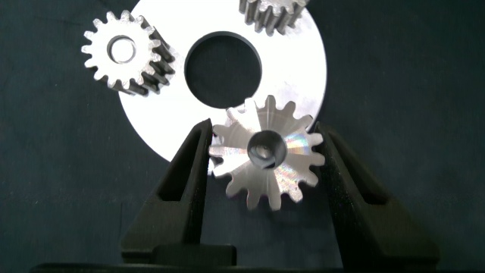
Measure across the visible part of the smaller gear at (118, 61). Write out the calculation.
Real size ≈ 4.0 cm
Endpoints: (96, 79), (157, 31)
Size in the image = √((157 - 96)² + (79 - 31)²) = 78 px
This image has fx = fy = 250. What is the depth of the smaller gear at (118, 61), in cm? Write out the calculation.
Depth = focal length · real size / size in the image = 250 · 4.0 / 78 = 12.8 cm
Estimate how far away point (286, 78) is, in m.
0.162
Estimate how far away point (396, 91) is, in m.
0.175
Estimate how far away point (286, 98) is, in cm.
16.2
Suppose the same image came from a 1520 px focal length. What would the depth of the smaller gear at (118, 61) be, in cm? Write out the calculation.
Depth = focal length · real size / size in the image = 1520 · 4.0 / 78 = 77.9 cm
